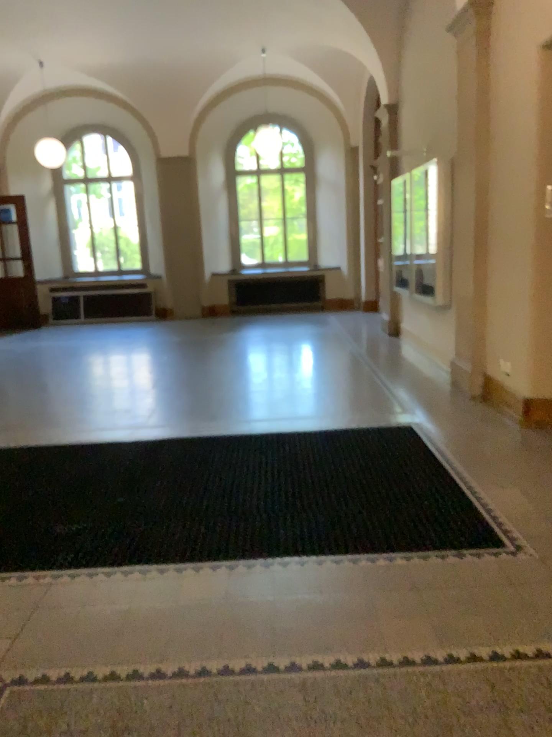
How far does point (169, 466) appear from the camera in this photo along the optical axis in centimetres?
423

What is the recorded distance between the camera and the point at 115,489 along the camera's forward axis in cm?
386

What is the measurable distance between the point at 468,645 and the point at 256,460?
226 cm

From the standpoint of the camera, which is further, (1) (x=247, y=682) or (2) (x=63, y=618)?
(2) (x=63, y=618)

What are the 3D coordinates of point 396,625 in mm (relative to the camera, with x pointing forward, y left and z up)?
(2350, -462, -1000)

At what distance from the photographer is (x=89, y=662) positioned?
2.21 meters

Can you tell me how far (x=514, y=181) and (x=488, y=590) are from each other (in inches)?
124

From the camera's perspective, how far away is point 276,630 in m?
2.34

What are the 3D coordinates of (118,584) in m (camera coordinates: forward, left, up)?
(2.74, 0.69, -0.99)

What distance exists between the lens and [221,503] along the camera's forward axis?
357 cm

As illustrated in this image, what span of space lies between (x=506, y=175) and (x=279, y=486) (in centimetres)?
293

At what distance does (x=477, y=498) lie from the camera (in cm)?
343

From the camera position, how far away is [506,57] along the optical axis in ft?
15.4

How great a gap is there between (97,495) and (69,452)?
932mm

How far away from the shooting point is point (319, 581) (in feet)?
8.81

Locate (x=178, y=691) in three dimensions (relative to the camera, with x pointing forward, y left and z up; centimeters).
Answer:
(206, 32, -109)

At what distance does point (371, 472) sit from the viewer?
3.93 meters

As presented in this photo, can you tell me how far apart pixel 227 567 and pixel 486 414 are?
114 inches

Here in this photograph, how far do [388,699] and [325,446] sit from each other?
8.46ft
